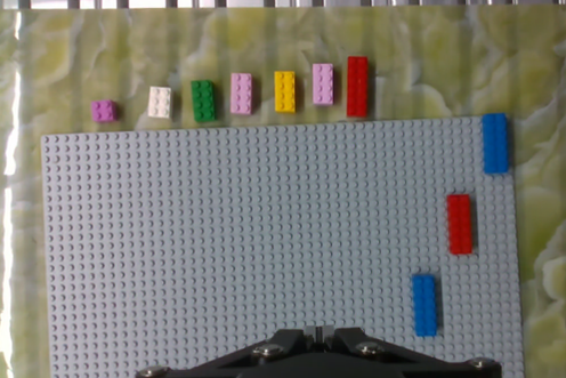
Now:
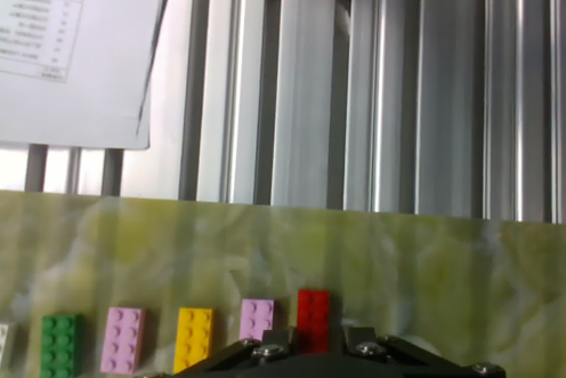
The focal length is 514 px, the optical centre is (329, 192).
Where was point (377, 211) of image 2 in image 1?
[394, 5]
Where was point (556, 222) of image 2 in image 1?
[514, 3]
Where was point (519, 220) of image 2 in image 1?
[490, 4]
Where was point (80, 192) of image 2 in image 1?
[201, 6]
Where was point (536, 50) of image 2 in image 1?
out of view
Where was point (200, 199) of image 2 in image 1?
[277, 5]
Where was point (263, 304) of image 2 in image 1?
[326, 66]
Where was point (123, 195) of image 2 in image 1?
[229, 6]
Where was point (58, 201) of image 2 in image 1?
[188, 13]
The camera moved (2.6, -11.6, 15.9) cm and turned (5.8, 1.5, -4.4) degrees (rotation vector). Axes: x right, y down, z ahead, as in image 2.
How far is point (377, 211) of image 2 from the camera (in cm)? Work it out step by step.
Same point in image 1: (394, 5)
Lens distortion: small
Corrected for the turn = (394, 5) rotated by (-5.8, -1.5, 4.4) degrees = (390, 67)
Parallax in y = 67 - 211 = -144 px
Pixels from centre = 67 - 192 = -125 px
Depth = (focal length * move down - pixels from centre * move ahead) / parallax = (514 * (-11.6) - (-125) * 15.9) / (-144) = (-5962.4 - (-1987.5)) / (-144) = -3974.9 / (-144) = 27.6 cm
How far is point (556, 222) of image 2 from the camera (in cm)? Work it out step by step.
Same point in image 1: (514, 3)
Lens distortion: small
Corrected for the turn = (514, 3) rotated by (-5.8, -1.5, 4.4) degrees = (505, 75)
Parallax in y = 75 - 222 = -147 px
Pixels from centre = 75 - 192 = -117 px
Depth = (focal length * move down - pixels from centre * move ahead) / parallax = (514 * (-11.6) - (-117) * 15.9) / (-147) = (-5962.4 - (-1860.3)) / (-147) = -4102.1 / (-147) = 27.9 cm
